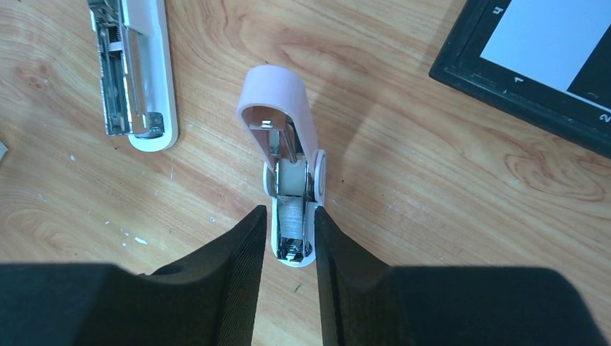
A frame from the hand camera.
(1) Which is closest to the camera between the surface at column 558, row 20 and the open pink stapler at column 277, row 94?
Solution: the open pink stapler at column 277, row 94
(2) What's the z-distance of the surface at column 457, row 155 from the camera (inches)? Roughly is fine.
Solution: roughly 6 inches
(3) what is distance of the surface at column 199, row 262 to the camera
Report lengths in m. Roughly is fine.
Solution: roughly 0.08 metres
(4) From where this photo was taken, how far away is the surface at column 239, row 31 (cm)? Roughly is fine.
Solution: roughly 17 centimetres
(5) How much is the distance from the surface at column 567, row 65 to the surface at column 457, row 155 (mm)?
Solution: roughly 54 millimetres
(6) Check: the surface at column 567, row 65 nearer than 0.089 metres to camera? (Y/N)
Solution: N
